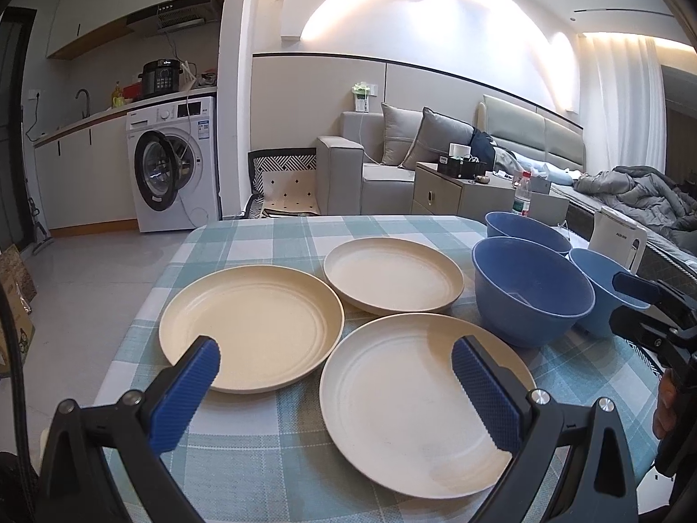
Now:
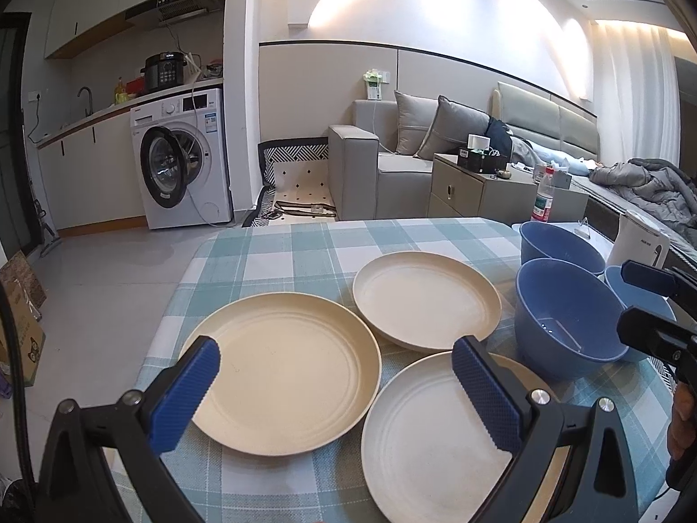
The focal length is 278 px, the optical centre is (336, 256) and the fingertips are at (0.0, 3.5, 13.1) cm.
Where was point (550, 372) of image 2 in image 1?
[512, 336]
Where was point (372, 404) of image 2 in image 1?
[331, 353]
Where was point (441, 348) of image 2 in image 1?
[401, 310]
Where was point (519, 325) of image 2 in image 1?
[480, 295]
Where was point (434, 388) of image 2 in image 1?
[394, 345]
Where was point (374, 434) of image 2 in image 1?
[334, 380]
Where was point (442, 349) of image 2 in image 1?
[402, 311]
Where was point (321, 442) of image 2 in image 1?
[283, 381]
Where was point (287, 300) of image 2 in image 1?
[263, 273]
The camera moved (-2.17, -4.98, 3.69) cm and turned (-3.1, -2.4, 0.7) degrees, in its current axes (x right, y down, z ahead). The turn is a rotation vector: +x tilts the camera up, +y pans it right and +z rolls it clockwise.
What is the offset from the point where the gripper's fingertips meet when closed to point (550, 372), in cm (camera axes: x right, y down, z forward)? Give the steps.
In image 1: (512, 336)
Lens distortion: too large to triangulate
Depth ≈ 20.2 cm
Right of the camera ≈ 21.8 cm
Down from the camera ≈ 11.8 cm
From the fingertips = (right, down, depth) − fingertips = (21.8, 11.8, 20.2) − (0.0, 3.5, 13.1) = (21.8, 8.3, 7.1) cm
Would closing now pinch that exact spot? no
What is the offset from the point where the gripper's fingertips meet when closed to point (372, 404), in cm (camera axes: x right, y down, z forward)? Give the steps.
In image 1: (331, 353)
Lens distortion: too large to triangulate
Depth ≈ 20.7 cm
Right of the camera ≈ 3.0 cm
Down from the camera ≈ 12.4 cm
From the fingertips = (right, down, depth) − fingertips = (3.0, 12.4, 20.7) − (0.0, 3.5, 13.1) = (3.0, 8.9, 7.6) cm
Would closing now pinch that exact spot? no
